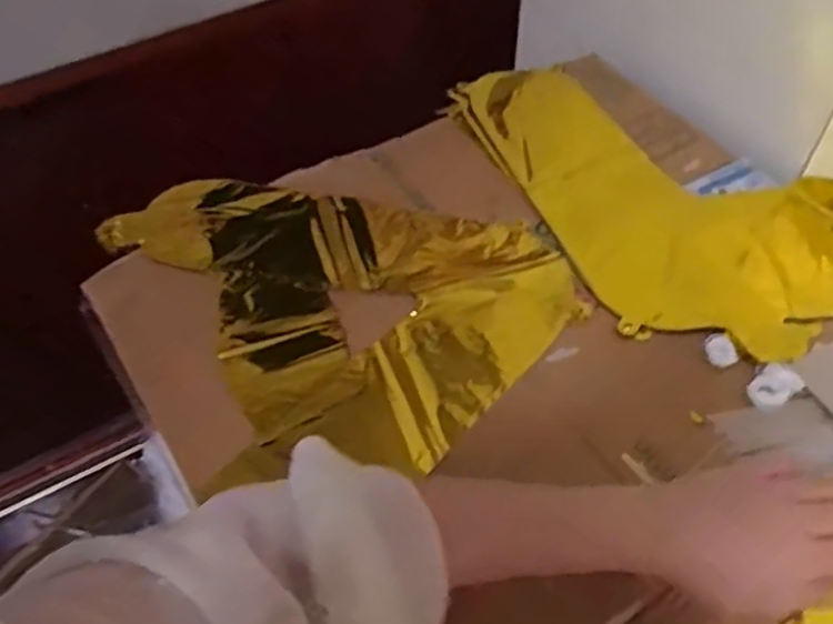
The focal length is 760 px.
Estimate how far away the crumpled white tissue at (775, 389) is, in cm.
54.8
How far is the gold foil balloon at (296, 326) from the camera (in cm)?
62.9
